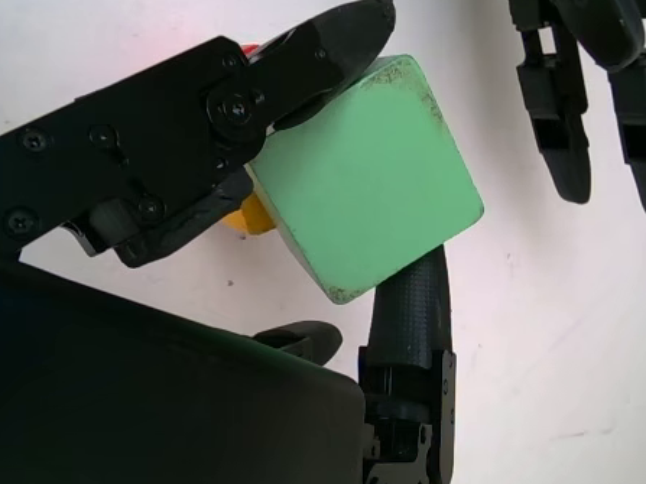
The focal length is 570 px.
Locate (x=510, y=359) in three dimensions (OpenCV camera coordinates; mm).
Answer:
(139, 87, 422)

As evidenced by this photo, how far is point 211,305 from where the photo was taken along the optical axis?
28.7 cm

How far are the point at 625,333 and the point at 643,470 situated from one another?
0.173m

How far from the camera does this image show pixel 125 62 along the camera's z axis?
24.1cm

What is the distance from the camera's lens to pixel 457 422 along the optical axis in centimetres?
40.5

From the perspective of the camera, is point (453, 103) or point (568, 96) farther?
point (453, 103)

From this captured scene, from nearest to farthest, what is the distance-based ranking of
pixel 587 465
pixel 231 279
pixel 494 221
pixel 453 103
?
1. pixel 231 279
2. pixel 453 103
3. pixel 494 221
4. pixel 587 465

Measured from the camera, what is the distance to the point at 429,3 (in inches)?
12.63

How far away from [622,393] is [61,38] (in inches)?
20.67

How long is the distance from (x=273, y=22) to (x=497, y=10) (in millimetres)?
156

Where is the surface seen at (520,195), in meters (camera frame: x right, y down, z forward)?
(0.136, -0.032, 0.392)

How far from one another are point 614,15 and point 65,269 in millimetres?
231

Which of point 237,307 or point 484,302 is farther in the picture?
point 484,302

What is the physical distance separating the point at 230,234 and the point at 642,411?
0.467m

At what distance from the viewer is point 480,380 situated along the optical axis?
1.339ft

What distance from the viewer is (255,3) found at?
26.7cm

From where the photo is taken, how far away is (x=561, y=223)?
16.62 inches

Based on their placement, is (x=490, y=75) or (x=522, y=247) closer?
(x=490, y=75)

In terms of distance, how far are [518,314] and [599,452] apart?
20.4cm

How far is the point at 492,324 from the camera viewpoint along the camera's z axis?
40.3 cm

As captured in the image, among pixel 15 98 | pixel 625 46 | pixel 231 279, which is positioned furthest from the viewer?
pixel 231 279

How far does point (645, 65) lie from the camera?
210mm

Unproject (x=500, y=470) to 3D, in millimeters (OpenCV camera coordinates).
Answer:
(138, 178, 442)
